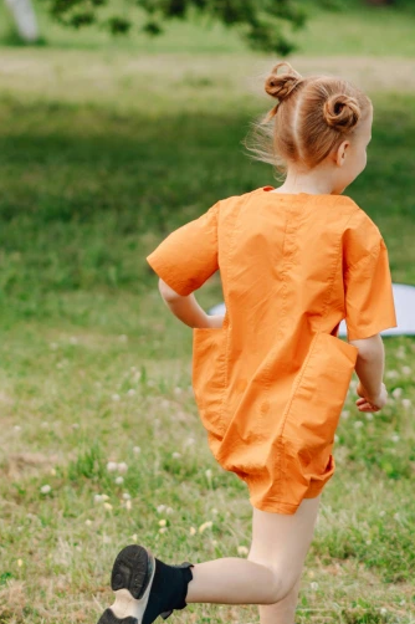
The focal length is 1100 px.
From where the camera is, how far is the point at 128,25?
46.7 feet

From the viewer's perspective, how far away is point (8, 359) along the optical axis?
6479 mm

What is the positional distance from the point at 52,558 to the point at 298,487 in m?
1.45

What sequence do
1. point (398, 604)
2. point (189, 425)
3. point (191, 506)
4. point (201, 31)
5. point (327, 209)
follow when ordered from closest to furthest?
point (327, 209) → point (398, 604) → point (191, 506) → point (189, 425) → point (201, 31)

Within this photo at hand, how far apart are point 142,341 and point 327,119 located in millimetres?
4196

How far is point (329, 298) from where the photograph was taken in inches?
119

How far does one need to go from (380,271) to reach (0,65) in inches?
800

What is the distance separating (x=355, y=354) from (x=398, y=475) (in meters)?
2.06

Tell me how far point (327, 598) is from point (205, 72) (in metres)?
19.0

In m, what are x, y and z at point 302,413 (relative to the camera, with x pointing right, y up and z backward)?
(0.26, -0.28, -2.99)

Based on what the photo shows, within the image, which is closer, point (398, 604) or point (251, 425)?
point (251, 425)

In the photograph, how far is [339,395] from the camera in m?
3.00

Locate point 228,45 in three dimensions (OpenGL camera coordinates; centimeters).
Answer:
(52, 682, -2822)

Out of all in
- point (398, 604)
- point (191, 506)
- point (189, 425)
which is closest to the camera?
point (398, 604)

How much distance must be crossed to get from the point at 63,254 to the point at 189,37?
72.4 ft

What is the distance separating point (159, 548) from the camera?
418 centimetres

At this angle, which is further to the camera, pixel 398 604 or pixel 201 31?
pixel 201 31

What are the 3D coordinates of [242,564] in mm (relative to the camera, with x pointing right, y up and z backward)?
(98, -702, -3047)

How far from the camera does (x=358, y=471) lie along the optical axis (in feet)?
16.5

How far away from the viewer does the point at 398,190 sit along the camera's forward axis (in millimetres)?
11430

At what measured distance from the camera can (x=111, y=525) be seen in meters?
4.39

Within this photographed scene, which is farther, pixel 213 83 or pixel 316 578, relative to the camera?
pixel 213 83

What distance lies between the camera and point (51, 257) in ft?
28.0
